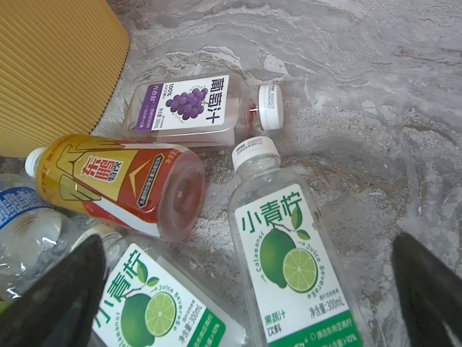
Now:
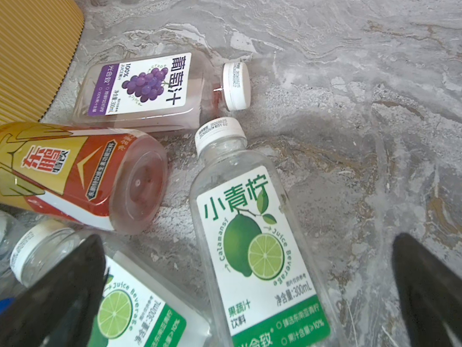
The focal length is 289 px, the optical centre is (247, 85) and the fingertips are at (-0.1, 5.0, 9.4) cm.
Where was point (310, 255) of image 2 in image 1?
[342, 273]
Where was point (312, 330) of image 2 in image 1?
[345, 344]
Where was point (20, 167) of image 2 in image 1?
[80, 175]
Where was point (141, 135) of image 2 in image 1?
[184, 150]
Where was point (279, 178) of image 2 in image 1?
[311, 196]
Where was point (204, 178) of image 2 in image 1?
[240, 193]
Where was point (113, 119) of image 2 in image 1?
[156, 134]
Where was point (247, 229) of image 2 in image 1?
[282, 243]
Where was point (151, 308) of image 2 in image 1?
[193, 311]
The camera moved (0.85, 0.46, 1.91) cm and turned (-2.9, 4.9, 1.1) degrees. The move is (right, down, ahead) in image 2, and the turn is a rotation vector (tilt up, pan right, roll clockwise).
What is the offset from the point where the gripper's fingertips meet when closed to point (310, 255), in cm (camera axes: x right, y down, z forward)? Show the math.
Match in image 1: (342, 273)
Lens distortion: small
Without the rotation = (342, 273) rotated by (2.9, -4.9, -1.1) degrees = (316, 247)
Disparity in y = 247 − 255 = -8 px, too small to triangulate
Depth ≈ 17.6 cm
Right of the camera ≈ 3.8 cm
Down from the camera ≈ 9.7 cm
Offset = (right, down, depth) − fingertips = (3.8, 9.7, 17.6) − (-0.1, 5.0, 9.4) = (3.9, 4.7, 8.2) cm
Between the fingers? no
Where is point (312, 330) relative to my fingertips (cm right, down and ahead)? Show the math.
Match in image 1: (345, 344)
Lens distortion: small
Without the rotation = (345, 344) rotated by (2.9, -4.9, -1.1) degrees = (319, 311)
Disparity in y = 311 − 330 = -19 px
Pixels from centre = 311 − 85 = 226 px
Depth = (focal length × move down − pixels from centre × move ahead) ÷ disparity = (289 × 0.46 − 226 × 1.91) ÷ (-19) = (132.94 − 431.66) ÷ (-19) = -298.72 ÷ (-19) = 15.7 cm
Right of the camera ≈ 3.6 cm
Down from the camera ≈ 12.5 cm
Offset = (right, down, depth) − fingertips = (3.6, 12.5, 15.7) − (-0.1, 5.0, 9.4) = (3.7, 7.5, 6.3) cm
Between the fingers? no
